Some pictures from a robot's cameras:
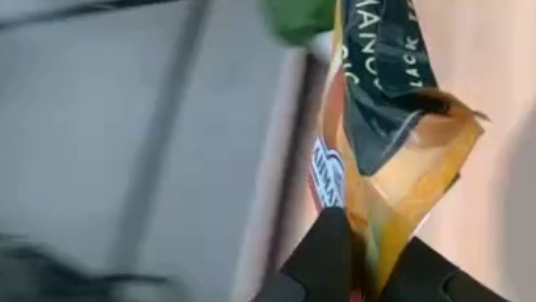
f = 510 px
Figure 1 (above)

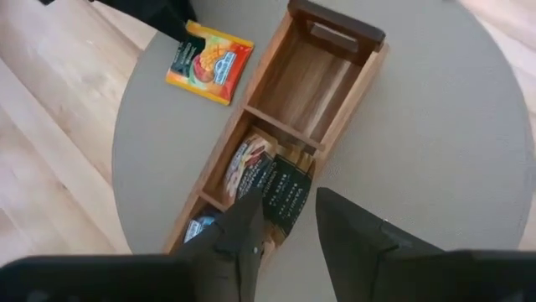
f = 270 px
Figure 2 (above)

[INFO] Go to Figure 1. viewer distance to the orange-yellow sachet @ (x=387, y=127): 0.3 ft
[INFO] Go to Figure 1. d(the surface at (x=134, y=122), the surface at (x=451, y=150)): 6.3 ft
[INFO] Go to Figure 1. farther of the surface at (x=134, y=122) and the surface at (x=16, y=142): the surface at (x=16, y=142)
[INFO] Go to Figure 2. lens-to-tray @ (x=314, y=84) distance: 0.8 ft
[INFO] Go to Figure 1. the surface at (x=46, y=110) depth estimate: 7.3 ft
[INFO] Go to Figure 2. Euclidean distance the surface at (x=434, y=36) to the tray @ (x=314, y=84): 0.3 ft
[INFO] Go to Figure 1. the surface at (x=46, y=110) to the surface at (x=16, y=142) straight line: 0.6 ft
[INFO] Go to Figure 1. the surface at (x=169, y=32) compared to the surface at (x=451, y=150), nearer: the surface at (x=451, y=150)
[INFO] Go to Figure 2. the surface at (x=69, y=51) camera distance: 1.1 ft
